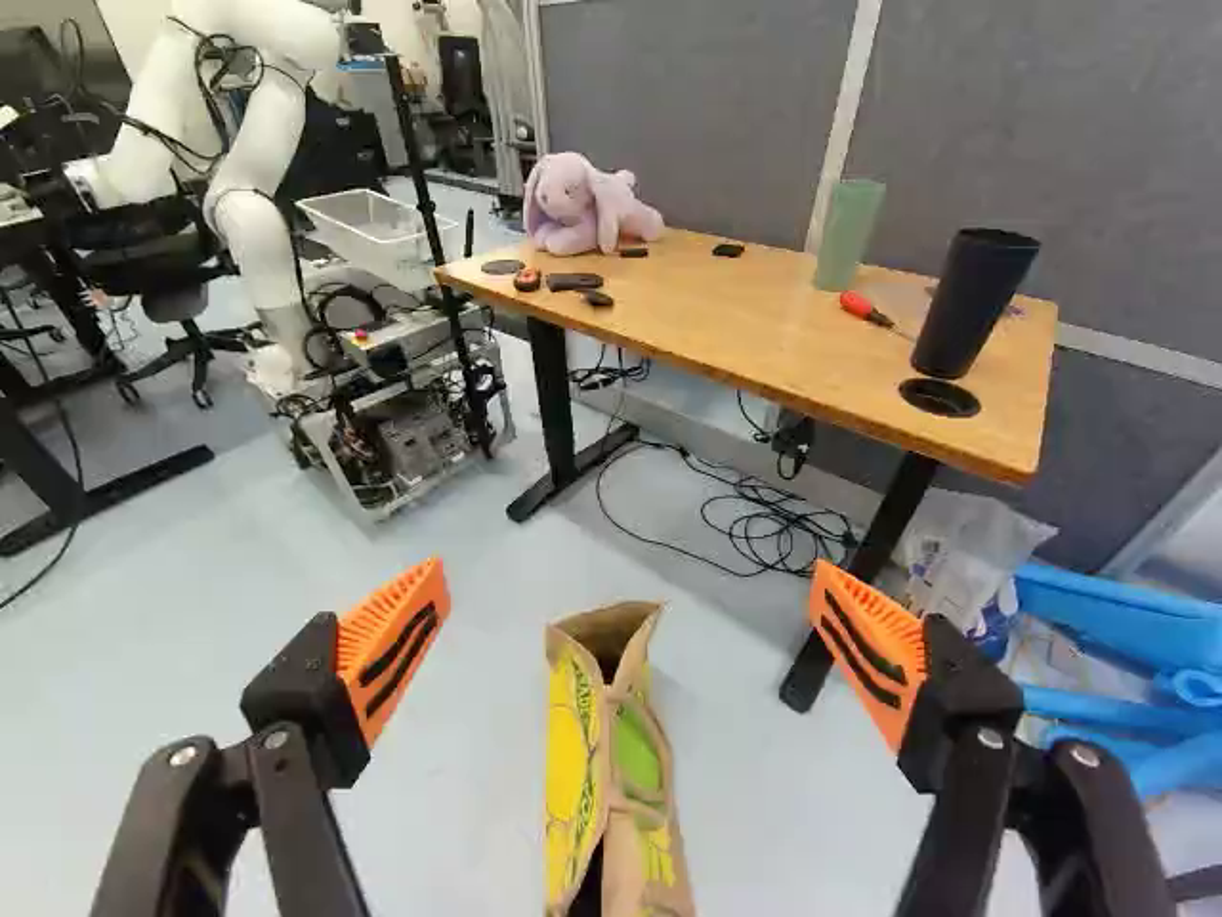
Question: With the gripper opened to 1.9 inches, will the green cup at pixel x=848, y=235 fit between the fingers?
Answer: No

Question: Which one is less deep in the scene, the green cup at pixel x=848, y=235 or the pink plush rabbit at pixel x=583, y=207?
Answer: The green cup

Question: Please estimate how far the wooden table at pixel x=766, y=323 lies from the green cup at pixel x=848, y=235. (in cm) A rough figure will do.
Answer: 24 centimetres

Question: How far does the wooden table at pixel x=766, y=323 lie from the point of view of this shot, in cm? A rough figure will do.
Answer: 73 centimetres

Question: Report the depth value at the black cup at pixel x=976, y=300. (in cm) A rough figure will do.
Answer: 53 centimetres

